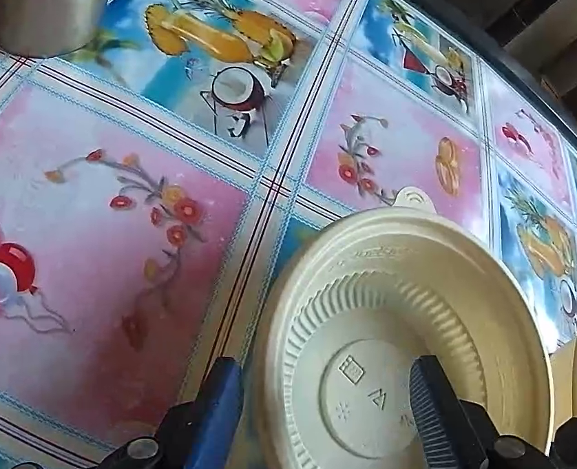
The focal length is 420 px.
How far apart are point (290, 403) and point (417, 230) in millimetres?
89

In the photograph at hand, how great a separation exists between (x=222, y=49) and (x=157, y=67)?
0.04 metres

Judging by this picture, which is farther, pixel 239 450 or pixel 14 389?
pixel 239 450

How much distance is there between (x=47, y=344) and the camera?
13.3 centimetres

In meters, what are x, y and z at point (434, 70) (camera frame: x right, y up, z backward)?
(0.123, 0.143, -0.333)

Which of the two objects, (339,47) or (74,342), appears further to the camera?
(339,47)

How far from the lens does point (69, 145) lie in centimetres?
16.6

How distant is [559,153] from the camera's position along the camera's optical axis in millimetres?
406

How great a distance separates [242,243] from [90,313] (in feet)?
0.24

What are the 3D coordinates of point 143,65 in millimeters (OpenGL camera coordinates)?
(-76, 88, -201)

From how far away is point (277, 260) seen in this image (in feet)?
0.62

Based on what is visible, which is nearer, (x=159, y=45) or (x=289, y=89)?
(x=159, y=45)

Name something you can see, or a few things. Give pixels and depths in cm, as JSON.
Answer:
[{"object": "worktop", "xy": [85, 245], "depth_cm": 15.3}]

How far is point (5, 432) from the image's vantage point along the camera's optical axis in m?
0.11

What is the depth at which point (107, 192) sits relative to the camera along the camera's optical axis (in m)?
0.17

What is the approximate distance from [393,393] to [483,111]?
10.91 inches

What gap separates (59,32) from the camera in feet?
0.56

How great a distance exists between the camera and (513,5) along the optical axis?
5.120 ft
